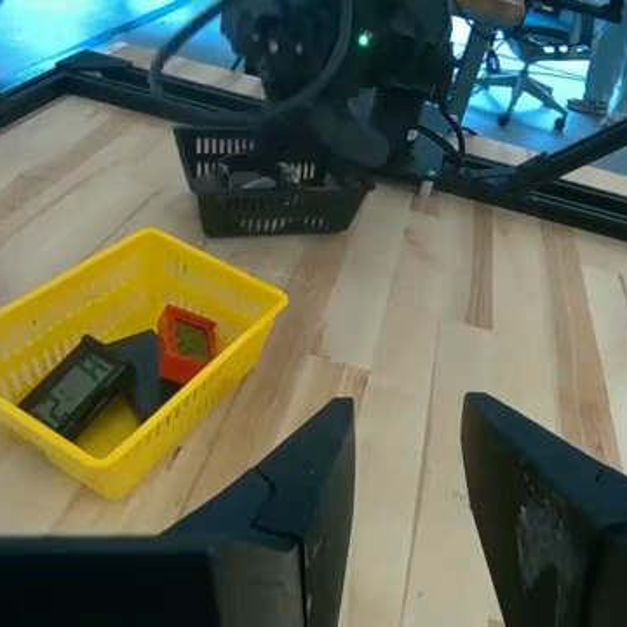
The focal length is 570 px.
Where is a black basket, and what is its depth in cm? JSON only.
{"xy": [314, 208], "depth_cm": 48.5}
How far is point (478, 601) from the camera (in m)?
0.287
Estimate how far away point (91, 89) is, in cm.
62.2
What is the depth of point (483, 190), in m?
0.612
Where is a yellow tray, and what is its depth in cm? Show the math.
Position in the image: (105, 298)
Edge pixels: (17, 433), (201, 252)
Size in pixels = sqrt((201 - 17)^2 + (433 - 252)^2) = 258 px
True size ≈ 14.8 cm
Depth = focal length * true size / size in pixels = 570 * 14.8 / 258 = 32.7 cm
